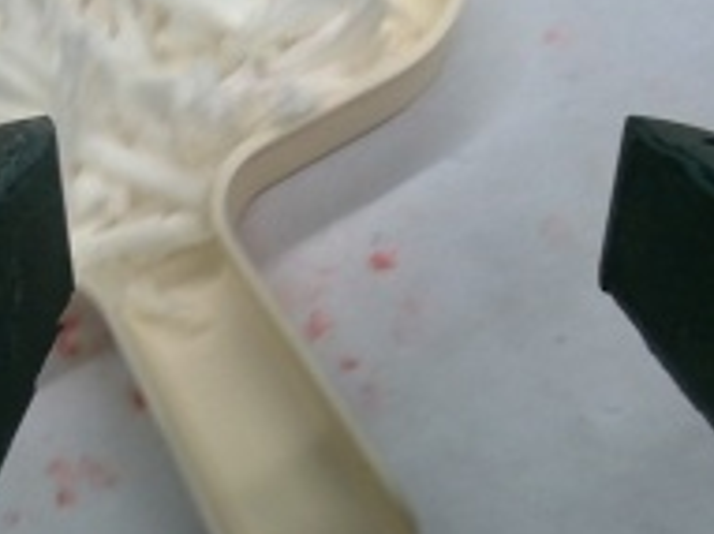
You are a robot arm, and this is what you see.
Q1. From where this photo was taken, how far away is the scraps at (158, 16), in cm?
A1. I'd say 15.1 cm.

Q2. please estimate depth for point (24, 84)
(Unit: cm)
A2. About 14.4 cm from the camera.

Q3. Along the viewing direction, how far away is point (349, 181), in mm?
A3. Depth: 164 mm.

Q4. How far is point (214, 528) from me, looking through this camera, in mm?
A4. About 136 mm.

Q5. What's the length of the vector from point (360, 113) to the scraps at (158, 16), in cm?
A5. Straight line: 4.3 cm.

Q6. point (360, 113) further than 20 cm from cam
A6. nope

